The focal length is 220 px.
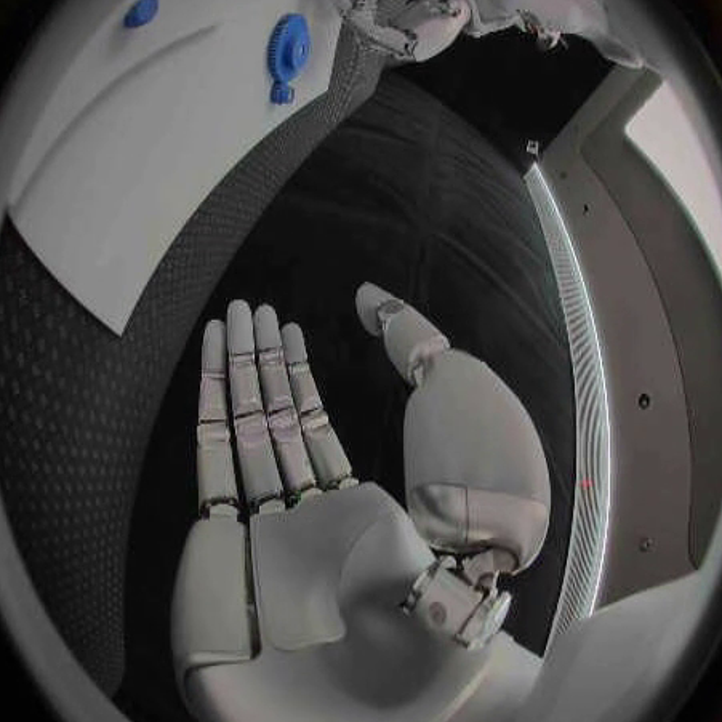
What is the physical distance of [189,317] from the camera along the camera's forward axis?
192 mm

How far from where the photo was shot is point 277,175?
0.846ft

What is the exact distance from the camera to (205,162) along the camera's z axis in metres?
0.12

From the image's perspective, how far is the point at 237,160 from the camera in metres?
0.16

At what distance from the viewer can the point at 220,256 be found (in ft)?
0.69

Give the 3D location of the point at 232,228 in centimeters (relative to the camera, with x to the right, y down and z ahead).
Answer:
(-15.2, -12.7, 21.3)

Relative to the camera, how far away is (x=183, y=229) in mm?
133

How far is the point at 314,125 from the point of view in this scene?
0.916ft

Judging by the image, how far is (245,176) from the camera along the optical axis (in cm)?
18.9

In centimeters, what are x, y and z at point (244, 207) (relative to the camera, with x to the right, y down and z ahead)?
(-14.2, -15.0, 21.5)

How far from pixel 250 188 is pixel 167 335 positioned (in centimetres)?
16.5

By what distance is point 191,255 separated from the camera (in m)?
0.16

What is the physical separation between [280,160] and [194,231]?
167 mm

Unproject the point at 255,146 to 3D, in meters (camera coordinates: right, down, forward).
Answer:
(-0.114, -0.186, 0.173)
